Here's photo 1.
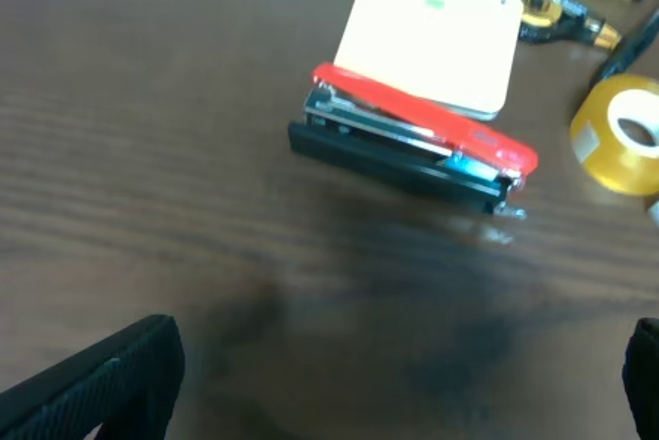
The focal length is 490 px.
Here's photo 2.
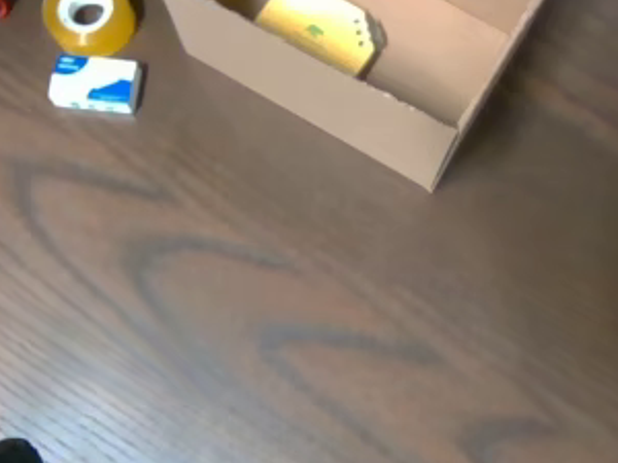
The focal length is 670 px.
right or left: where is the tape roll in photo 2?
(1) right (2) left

2

